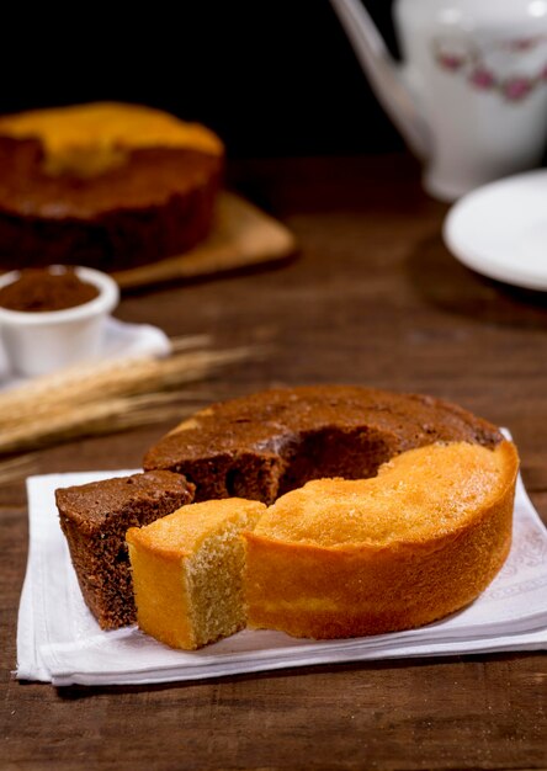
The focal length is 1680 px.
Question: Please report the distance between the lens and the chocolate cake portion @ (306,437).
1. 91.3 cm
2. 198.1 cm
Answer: 1

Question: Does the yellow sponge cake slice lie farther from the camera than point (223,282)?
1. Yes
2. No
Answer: 2

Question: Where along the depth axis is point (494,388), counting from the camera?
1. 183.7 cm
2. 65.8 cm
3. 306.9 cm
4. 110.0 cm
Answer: 4

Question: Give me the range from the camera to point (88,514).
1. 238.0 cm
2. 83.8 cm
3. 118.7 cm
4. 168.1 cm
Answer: 2

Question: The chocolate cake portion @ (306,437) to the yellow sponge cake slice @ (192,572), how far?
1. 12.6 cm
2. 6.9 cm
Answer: 1

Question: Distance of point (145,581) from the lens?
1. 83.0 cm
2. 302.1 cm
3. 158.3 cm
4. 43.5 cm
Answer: 1

